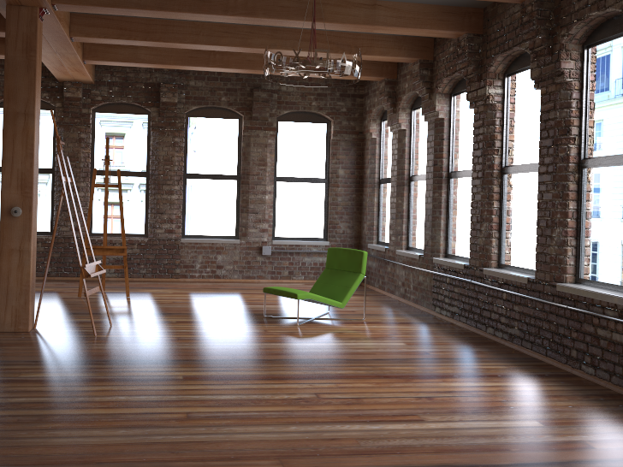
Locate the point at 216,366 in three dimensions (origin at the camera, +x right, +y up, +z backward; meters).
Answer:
(-0.74, -1.04, -5.94)

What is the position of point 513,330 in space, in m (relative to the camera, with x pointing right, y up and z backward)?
(1.90, -0.91, -7.21)

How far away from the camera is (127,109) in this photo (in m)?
12.0

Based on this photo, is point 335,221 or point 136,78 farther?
point 335,221

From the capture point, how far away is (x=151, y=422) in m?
4.40

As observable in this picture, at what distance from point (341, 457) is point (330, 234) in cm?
886

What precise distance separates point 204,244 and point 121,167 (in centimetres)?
182

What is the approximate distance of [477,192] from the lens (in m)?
8.06

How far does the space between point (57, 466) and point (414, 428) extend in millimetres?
1993

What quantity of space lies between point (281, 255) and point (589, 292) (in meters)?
7.05

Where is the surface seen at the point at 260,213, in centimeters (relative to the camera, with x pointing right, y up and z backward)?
(-84, 33, -1239)

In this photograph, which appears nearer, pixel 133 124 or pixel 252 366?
pixel 252 366

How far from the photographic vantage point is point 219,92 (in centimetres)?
1214

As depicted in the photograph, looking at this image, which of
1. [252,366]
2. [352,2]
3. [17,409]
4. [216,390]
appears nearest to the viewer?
[17,409]

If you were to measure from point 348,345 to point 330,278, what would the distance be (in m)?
1.87

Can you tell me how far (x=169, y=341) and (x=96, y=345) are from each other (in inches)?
25.9

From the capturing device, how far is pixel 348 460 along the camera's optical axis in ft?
12.7

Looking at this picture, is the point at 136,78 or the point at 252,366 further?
the point at 136,78

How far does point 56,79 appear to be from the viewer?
11.6m

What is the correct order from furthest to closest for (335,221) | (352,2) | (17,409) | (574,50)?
(335,221) > (352,2) > (574,50) > (17,409)

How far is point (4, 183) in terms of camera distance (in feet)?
23.1

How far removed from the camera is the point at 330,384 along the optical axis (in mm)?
5483

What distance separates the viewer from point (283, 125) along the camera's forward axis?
1259 centimetres
